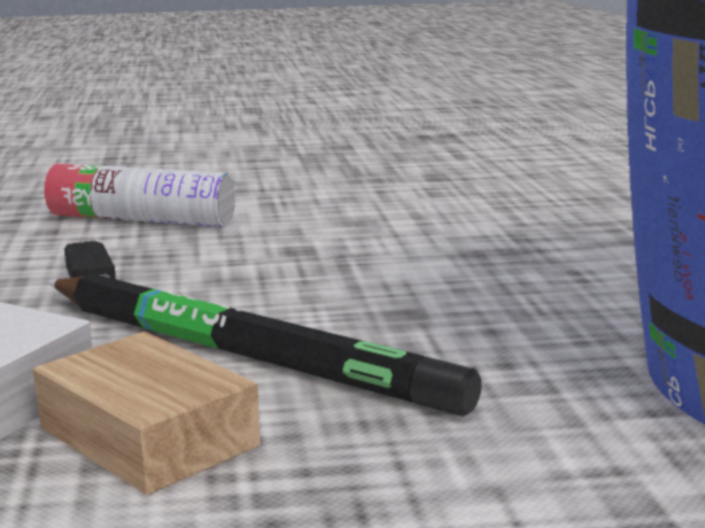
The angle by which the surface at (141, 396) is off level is 0 deg.
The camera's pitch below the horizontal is 18 deg.
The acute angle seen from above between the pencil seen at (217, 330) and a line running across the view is 33 deg.
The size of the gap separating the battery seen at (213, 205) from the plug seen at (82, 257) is 3.5 cm.
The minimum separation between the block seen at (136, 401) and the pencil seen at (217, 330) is 2.3 cm.
